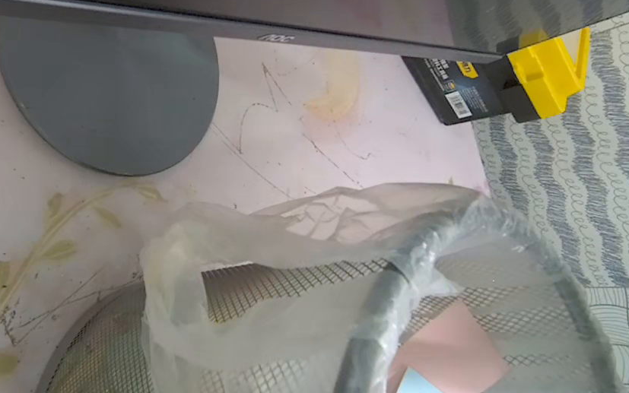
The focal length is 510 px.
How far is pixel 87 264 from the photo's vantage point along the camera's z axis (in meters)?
0.36

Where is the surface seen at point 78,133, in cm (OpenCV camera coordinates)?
(-17.5, -4.4, 35.1)

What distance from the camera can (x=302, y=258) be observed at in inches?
7.74

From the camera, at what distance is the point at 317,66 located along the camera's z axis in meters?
0.59

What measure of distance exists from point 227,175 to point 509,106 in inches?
16.91

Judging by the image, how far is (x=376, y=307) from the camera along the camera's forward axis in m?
0.16

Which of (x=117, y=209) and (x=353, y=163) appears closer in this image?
(x=117, y=209)

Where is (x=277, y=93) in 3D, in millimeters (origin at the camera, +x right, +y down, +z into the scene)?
(-42, -103, 534)

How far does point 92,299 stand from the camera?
1.166 feet

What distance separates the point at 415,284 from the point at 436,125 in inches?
24.87

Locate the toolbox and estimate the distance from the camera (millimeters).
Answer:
(540, 78), 665 millimeters

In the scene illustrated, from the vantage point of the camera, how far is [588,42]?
0.77 m

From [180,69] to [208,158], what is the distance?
0.08 meters

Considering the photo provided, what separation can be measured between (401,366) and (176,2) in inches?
7.87

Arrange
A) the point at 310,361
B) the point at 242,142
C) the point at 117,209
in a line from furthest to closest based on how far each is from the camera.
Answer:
the point at 242,142, the point at 117,209, the point at 310,361

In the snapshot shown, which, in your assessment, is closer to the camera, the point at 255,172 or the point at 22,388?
the point at 22,388

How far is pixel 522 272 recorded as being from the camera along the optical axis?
0.27m

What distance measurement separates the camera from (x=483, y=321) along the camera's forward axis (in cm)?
30.4
